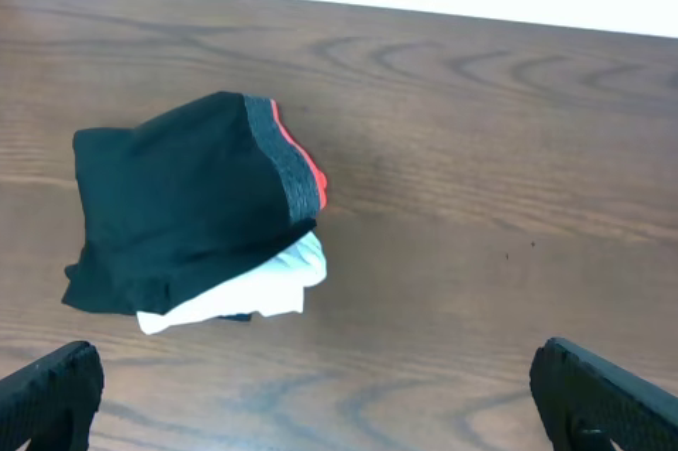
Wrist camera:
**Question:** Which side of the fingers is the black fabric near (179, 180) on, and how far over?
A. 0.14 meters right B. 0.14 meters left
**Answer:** B. 0.14 meters left

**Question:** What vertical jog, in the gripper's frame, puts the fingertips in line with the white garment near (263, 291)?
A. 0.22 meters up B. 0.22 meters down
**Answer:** B. 0.22 meters down

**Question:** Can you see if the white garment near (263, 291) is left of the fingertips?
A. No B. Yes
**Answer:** B. Yes

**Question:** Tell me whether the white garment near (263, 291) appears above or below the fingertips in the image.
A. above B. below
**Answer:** A. above

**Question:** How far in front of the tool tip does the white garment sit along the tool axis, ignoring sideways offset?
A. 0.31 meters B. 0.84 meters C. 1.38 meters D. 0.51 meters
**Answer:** A. 0.31 meters

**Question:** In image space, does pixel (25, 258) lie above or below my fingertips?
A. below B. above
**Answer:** B. above

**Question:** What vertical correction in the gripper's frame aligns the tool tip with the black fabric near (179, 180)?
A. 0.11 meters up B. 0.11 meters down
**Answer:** B. 0.11 meters down

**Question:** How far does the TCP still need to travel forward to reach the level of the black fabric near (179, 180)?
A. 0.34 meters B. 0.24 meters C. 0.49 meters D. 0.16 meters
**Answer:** A. 0.34 meters

